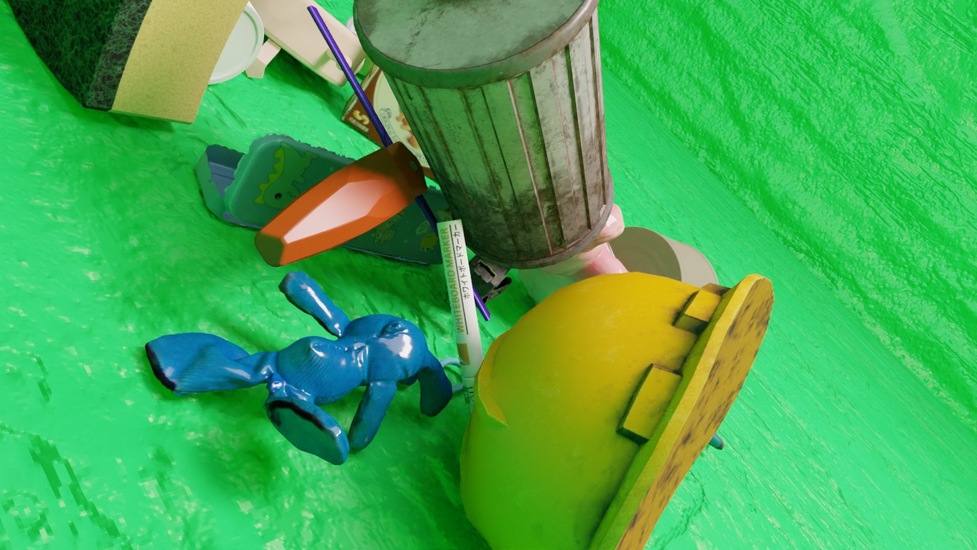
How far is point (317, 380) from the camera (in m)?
0.340
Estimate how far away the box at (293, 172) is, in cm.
51.6
